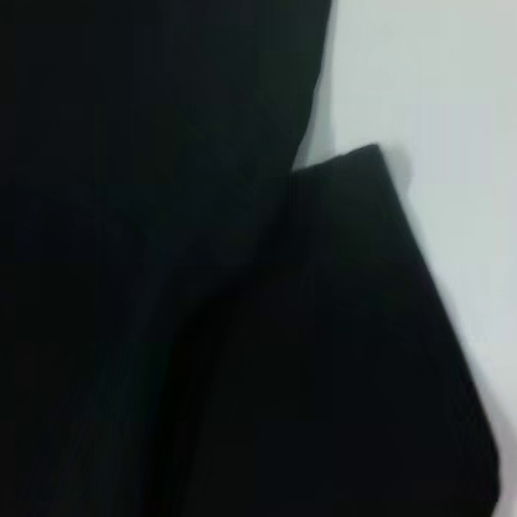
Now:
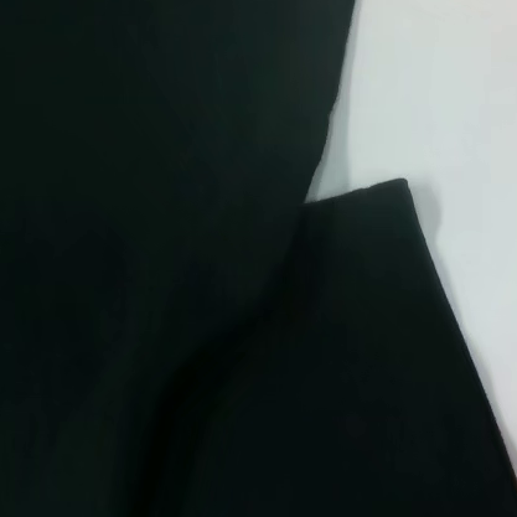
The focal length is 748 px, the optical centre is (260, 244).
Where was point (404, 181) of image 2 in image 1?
[377, 147]
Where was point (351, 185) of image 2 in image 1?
[334, 151]
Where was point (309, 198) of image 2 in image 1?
[296, 167]
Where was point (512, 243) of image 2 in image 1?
[474, 193]
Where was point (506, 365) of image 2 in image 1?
[469, 298]
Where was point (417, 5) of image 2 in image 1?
out of view
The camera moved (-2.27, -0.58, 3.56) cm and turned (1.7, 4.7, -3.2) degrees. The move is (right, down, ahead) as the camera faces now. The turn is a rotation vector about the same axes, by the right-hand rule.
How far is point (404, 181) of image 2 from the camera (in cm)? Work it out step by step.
Match in image 1: (377, 147)
Lens distortion: small
Corrected for the turn = (377, 147) rotated by (-1.7, -4.7, 3.2) degrees = (319, 175)
Parallax in x = 319 − 404 = -85 px
Pixels from centre = 319 − 260 = 59 px
Depth = (focal length × move right − pixels from centre × move ahead) ÷ parallax = (748 × (-2.27) − 59 × 3.56) ÷ (-85) = (-1697.96 − 210.04) ÷ (-85) = -1908 ÷ (-85) = 22.4 cm
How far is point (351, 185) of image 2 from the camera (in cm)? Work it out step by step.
Match in image 1: (334, 151)
Lens distortion: small
Corrected for the turn = (334, 151) rotated by (-1.7, -4.7, 3.2) degrees = (277, 176)
Parallax in x = 277 − 351 = -74 px
Pixels from centre = 277 − 260 = 17 px
Depth = (focal length × move right − pixels from centre × move ahead) ÷ parallax = (748 × (-2.27) − 17 × 3.56) ÷ (-74) = (-1697.96 − 60.52) ÷ (-74) = -1758.48 ÷ (-74) = 23.8 cm
